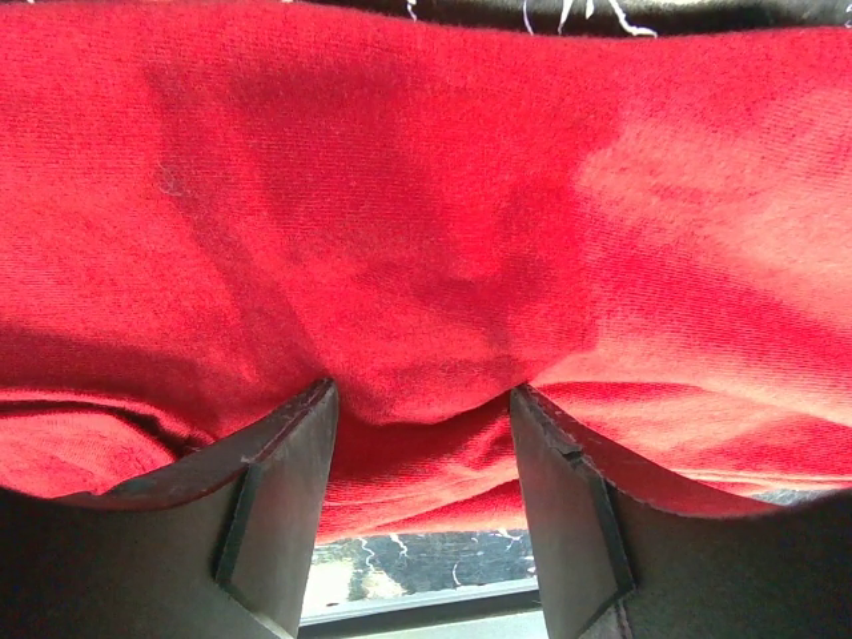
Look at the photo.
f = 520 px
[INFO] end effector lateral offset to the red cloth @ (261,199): Left by 0.029m.
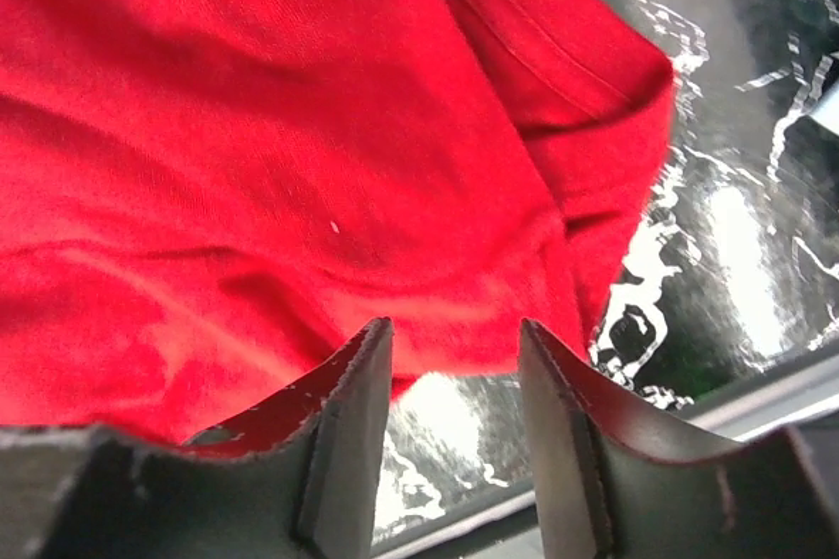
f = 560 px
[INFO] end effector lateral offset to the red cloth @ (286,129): Left by 0.043m.
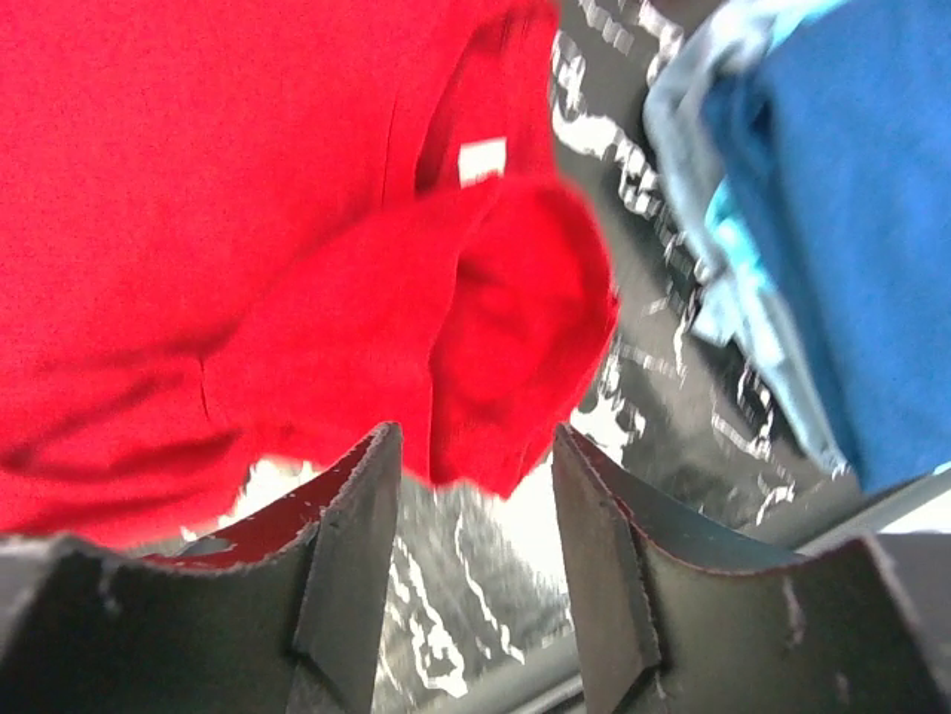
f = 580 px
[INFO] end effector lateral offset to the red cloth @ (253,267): Left by 0.108m.
